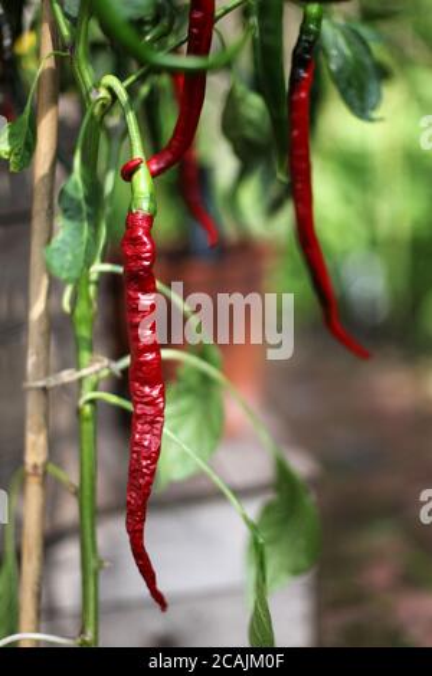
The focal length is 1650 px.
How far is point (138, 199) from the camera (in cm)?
46.1
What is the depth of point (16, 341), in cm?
70.1
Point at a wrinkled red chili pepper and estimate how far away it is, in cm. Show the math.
Position in the image: (143, 380)
Edge pixels: (134, 160), (164, 609)
Size in pixels = √((164 - 134)² + (609 - 160)²) = 450 px
Real size ≈ 13.1 cm
Depth = focal length × real size / size in pixels = 1650 × 13.1 / 450 = 48.0 cm
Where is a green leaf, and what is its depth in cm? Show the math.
Position in the image: (192, 420)
Edge pixels: (176, 481), (210, 345)
Size in pixels = √((210 - 176)² + (481 - 345)²) = 140 px
Real size ≈ 5.1 cm
Depth = focal length × real size / size in pixels = 1650 × 5.1 / 140 = 60.1 cm
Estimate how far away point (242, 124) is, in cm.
59.1
